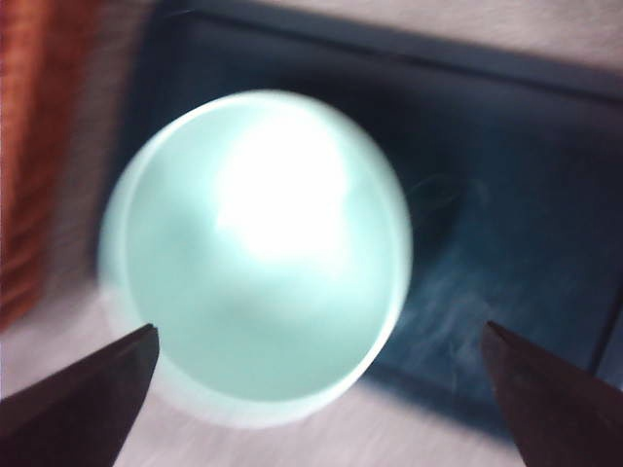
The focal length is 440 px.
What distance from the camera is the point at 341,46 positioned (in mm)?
207

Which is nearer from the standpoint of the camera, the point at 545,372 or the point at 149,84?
the point at 545,372

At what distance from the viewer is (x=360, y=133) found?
0.207m

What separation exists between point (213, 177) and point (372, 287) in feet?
0.283

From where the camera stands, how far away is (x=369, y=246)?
183 millimetres

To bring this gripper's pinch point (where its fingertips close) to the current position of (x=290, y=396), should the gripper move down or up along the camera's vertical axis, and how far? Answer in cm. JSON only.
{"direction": "down", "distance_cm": 3.5}

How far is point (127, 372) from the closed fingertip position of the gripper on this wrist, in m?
0.050

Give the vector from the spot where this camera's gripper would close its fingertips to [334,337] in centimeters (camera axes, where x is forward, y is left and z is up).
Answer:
(6.4, -0.5, -1.5)

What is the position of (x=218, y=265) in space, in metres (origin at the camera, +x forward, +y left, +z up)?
(0.218, 0.050, -0.016)

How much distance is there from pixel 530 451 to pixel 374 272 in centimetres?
9.1

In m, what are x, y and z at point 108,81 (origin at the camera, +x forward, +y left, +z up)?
(0.243, 0.116, 0.083)

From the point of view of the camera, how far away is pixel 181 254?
20.4 cm

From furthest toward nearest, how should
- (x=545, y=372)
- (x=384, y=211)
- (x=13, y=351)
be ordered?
1. (x=13, y=351)
2. (x=384, y=211)
3. (x=545, y=372)

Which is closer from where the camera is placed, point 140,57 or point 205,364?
point 205,364

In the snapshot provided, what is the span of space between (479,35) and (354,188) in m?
0.090

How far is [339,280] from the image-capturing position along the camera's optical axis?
0.206m

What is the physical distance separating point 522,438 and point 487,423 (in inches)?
4.32

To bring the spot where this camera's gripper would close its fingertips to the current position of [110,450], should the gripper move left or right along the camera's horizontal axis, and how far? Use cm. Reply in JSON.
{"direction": "left", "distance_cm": 4.9}

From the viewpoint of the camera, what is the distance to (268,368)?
0.188 meters

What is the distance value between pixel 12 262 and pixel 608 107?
0.959 ft

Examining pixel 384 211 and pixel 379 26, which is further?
pixel 379 26

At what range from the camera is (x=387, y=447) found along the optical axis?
0.218 metres

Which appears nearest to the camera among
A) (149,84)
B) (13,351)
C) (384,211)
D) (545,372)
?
(545,372)

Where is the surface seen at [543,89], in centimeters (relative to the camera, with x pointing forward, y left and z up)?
(18.6, -9.5, 6.1)

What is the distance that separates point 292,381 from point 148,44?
0.186 m

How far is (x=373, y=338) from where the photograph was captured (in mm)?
165

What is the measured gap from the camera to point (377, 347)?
0.162 metres
